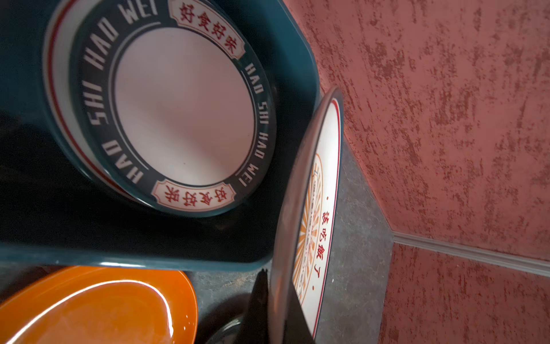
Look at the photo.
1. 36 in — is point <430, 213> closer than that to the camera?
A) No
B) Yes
B
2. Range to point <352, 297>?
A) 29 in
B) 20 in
B
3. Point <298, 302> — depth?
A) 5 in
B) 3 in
B
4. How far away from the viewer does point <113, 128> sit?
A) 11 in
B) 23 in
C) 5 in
C
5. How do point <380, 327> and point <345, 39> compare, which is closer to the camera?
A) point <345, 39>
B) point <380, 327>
A
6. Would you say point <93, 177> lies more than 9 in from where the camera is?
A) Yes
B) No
B
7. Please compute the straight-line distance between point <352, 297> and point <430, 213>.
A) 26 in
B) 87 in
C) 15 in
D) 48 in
C
